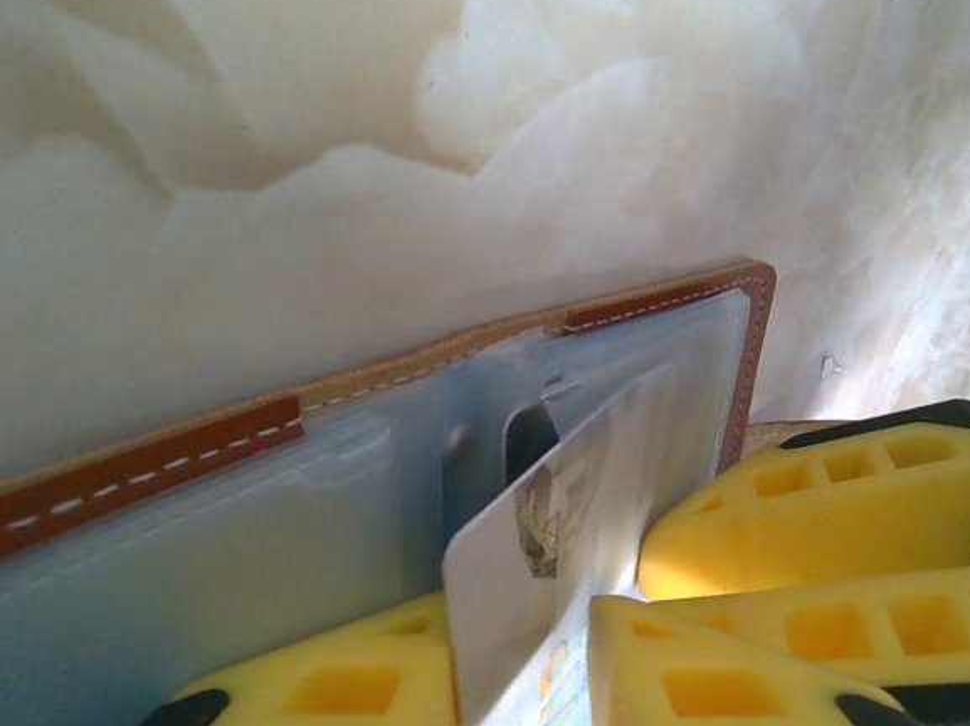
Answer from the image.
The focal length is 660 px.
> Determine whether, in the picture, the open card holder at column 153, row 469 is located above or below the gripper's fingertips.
above
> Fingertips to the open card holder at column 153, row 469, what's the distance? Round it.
6 cm
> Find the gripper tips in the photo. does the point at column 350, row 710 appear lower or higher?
lower
